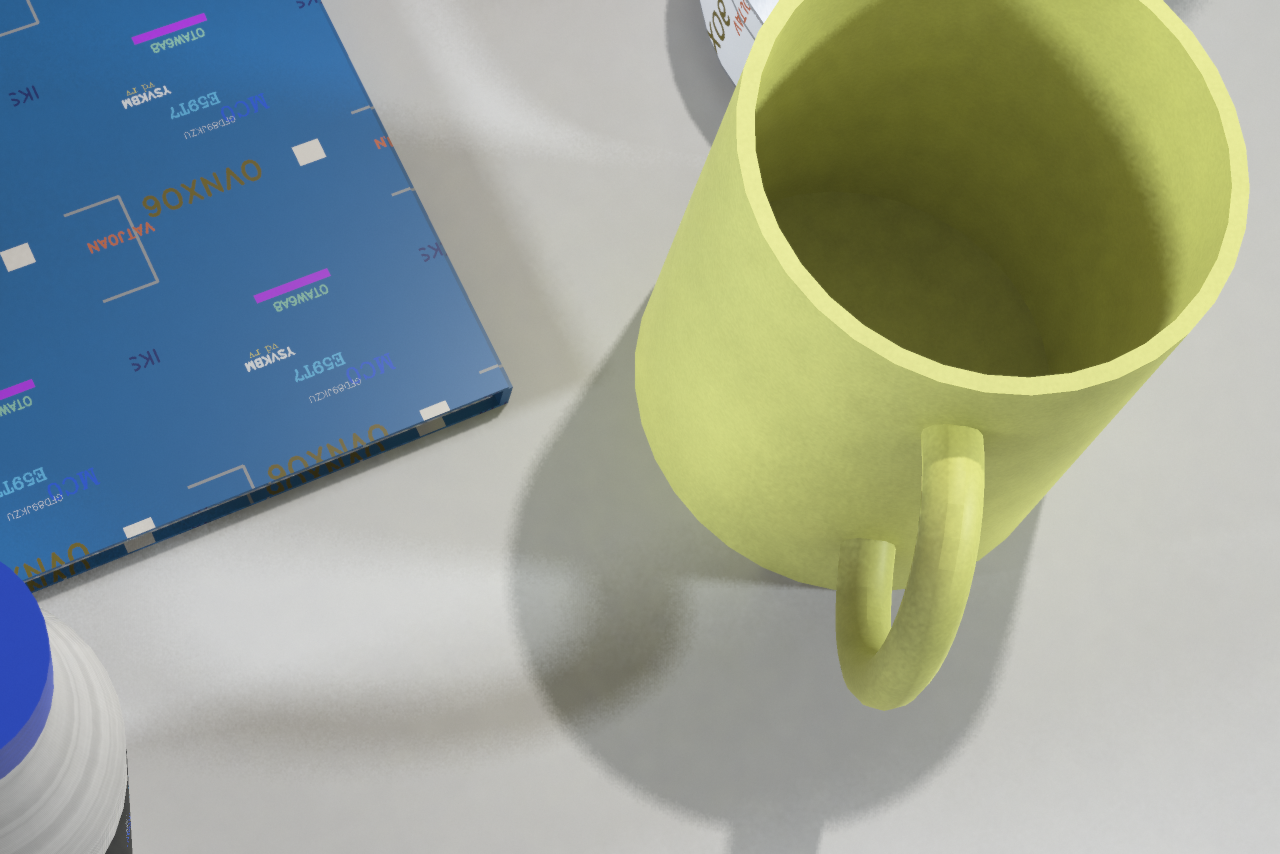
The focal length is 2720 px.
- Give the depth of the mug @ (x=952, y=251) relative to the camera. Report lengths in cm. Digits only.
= 53.8
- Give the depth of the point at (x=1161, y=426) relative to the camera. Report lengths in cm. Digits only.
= 53.7
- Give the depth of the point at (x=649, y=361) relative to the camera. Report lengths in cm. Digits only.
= 50.6
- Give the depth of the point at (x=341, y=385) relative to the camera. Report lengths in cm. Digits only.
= 50.2
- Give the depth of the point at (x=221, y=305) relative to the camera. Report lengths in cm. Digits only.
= 50.4
